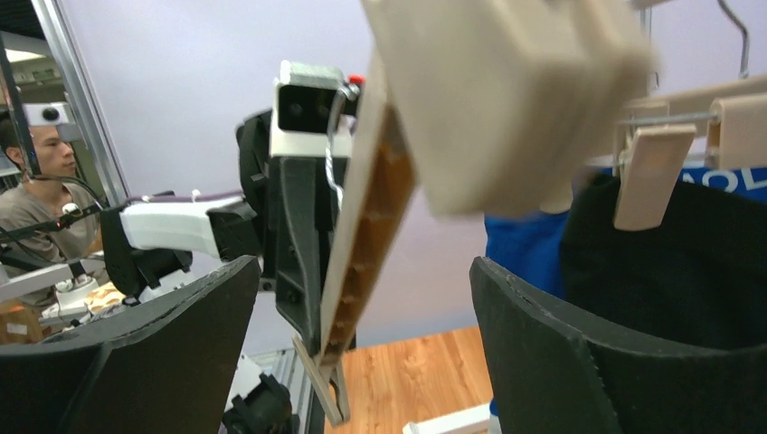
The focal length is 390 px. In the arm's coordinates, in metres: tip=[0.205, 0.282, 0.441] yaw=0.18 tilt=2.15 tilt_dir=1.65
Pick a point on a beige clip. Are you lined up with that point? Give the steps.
Beige clip: at (736, 142)
Where the gripper would land, going straight down: (364, 265)
Error right in the image ≈ 0.169 m
Error up in the image ≈ 0.036 m
Image right, in the arm's axes = (cos(yaw), sin(yaw)) = (cos(0.18), sin(0.18)) = (0.984, 0.179)
Image up, in the arm's axes = (-sin(yaw), cos(yaw)) = (-0.179, 0.984)
Move = error right · image right + error up · image up = 0.169 · (0.984, 0.179) + 0.036 · (-0.179, 0.984) = (0.160, 0.066) m
New position = tip + move = (0.205, 0.282) + (0.160, 0.066) = (0.365, 0.348) m
Distance to move = √(0.160² + 0.066²) = 0.173 m
Lined up (within 0.02 m)? 0.173 ≥ 0.02, so no
